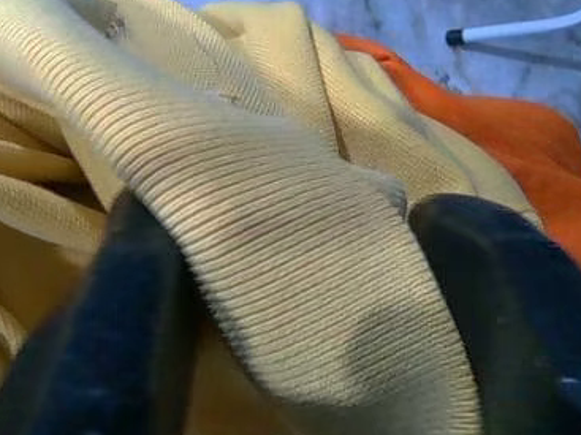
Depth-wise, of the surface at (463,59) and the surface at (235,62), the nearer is the surface at (235,62).
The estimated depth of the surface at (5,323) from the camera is 105mm.
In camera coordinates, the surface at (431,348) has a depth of 74mm.
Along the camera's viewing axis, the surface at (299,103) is 145mm out.
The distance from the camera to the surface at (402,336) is 74mm.
